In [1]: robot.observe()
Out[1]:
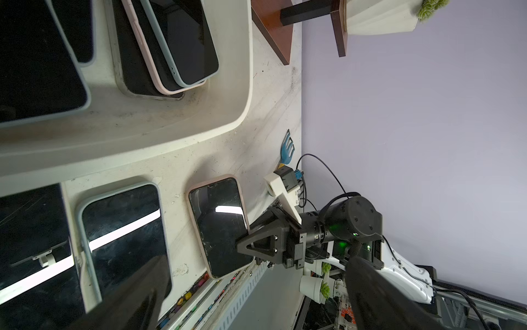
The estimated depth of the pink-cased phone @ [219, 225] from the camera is 11 inches.
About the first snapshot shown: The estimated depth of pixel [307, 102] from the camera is 28 inches.
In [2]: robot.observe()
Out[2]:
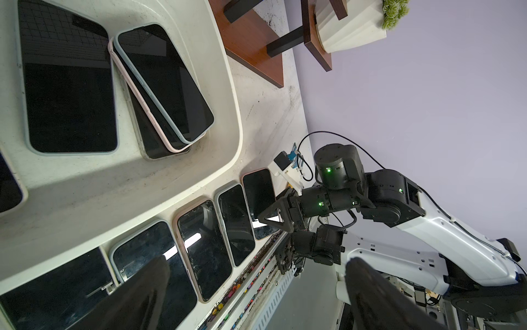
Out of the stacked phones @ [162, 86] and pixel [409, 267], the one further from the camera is pixel [409, 267].
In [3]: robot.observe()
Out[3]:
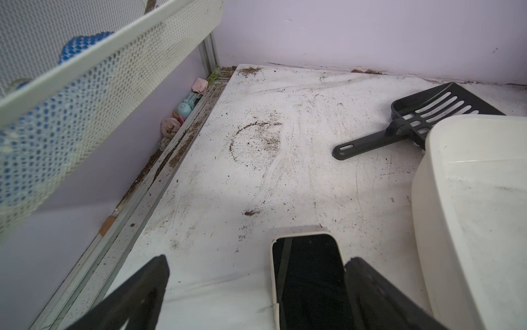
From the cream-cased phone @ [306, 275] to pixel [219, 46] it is 19 inches.
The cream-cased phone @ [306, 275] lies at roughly 7 inches from the camera.
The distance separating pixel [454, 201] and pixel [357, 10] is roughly 13 inches.
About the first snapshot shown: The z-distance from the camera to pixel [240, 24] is 9 inches.
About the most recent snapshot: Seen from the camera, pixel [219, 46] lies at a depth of 18 inches.
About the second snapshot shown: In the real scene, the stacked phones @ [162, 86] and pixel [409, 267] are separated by 22 inches, point to point.
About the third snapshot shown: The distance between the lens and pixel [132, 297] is 3 inches.
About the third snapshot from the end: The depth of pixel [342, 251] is 13 inches.
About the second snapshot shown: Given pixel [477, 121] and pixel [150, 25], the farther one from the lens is pixel [477, 121].
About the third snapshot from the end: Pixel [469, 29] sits 18 inches from the camera.
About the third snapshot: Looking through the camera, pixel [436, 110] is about 12 inches away.
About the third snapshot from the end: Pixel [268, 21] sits 16 inches from the camera.
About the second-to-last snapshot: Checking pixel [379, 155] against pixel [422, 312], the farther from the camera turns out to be pixel [379, 155].
